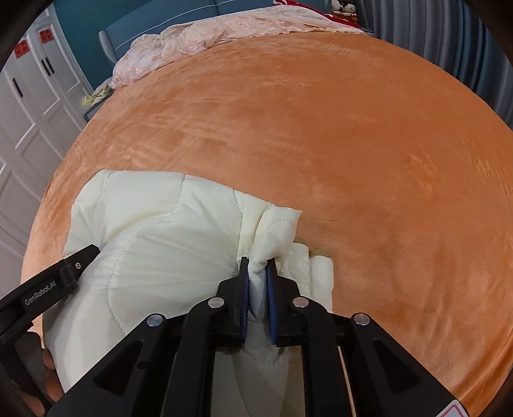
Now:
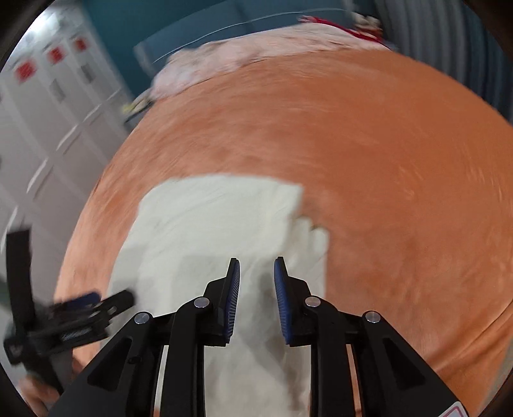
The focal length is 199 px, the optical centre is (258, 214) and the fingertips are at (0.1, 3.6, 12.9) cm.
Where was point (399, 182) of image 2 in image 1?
[411, 172]
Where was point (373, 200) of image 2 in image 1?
[385, 196]
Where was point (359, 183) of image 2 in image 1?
[363, 172]
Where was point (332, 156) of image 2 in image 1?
[320, 137]
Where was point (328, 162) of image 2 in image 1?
[317, 145]
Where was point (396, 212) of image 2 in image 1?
[415, 212]
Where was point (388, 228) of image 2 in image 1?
[409, 235]
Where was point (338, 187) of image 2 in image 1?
[335, 178]
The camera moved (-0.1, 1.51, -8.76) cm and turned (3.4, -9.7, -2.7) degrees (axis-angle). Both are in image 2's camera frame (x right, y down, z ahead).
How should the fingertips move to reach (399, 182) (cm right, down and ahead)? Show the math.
Same point in image 1: (411, 172)
Lens distortion: too large to triangulate
Estimated depth: about 23.7 cm
Right of the camera: about 20.8 cm
Down from the camera: about -4.7 cm
Offset = (right, down, depth) - fingertips = (20.8, -4.7, 23.7) - (0.1, 3.6, 12.9) = (20.7, -8.3, 10.8) cm
If I closed now, would that point be between the fingertips? no
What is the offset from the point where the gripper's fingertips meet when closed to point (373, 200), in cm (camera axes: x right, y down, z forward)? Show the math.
Same point in image 1: (385, 196)
Lens distortion: noticeable, but triangulation still works here
With the camera's turn undone = (385, 196) rotated by (-3.4, 9.7, 2.7) degrees = (439, 214)
Shift in x = 439 - 373 = 66 px
Pixels from centre = 439 - 258 = 181 px
Depth = (focal length * move right - pixels from centre * move ahead) / shift = (199 * (-0.1) - 181 * (-8.76)) / 66 = (-19.9 - (-1585.56)) / 66 = 1565.66 / 66 = 23.7 cm
Right of the camera: about 15.6 cm
Down from the camera: about -1.9 cm
Offset = (right, down, depth) - fingertips = (15.6, -1.9, 23.7) - (0.1, 3.6, 12.9) = (15.5, -5.5, 10.8) cm
If I closed now, would that point be between the fingertips? no
